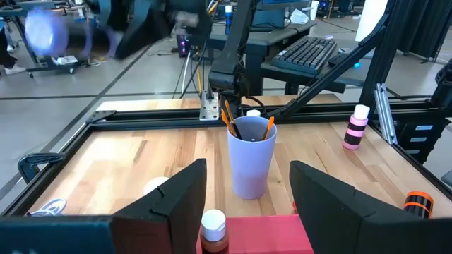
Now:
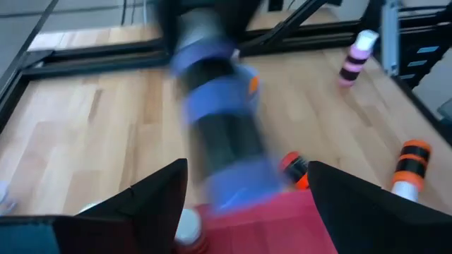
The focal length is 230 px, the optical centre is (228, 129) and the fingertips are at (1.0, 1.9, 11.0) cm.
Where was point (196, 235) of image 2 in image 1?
[220, 232]
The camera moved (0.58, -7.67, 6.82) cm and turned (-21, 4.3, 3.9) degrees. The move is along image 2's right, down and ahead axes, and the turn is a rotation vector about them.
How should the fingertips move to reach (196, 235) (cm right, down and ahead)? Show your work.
In image 1: (220, 232)
Lens distortion: small
With the camera's turn undone = (220, 232) rotated by (21, -4.3, -3.9) degrees = (208, 143)
Shift in y = 143 - 235 = -92 px
Pixels from centre = 143 - 129 = 14 px
Depth = (focal length * move down - pixels from centre * move ahead) / shift = (230 * (-7.67) - 14 * 6.82) / (-92) = (-1764.1 - 95.48) / (-92) = -1859.58 / (-92) = 20.2 cm
Right of the camera = (x - centre x) * depth / focal length = (196 - 228) * 20.2 / 230 = -2.8 cm
Down from the camera = (y - centre y) * depth / focal length = (235 - 129) * 20.2 / 230 = 9.3 cm
From the fingertips = (right, down, depth) - fingertips = (-2.8, 9.3, 20.2) - (1.0, 1.9, 11.0) = (-3.8, 7.4, 9.2) cm
If I closed now, would that point be between the fingertips? no
